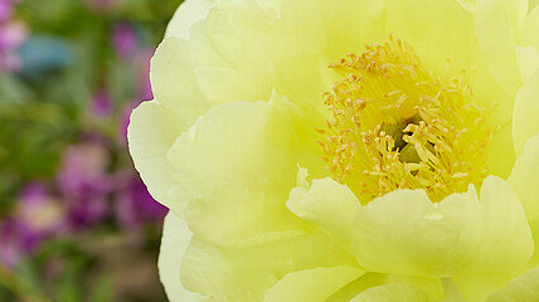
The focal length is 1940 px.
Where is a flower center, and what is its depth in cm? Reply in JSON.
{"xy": [403, 125], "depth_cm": 55.0}
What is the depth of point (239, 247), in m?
0.508
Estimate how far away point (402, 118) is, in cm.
54.9
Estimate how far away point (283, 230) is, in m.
0.514
